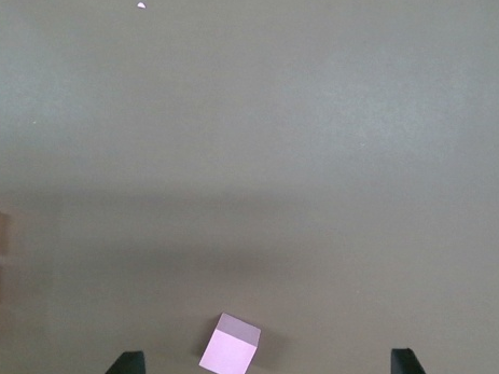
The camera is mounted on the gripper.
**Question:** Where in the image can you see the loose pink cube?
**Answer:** (230, 349)

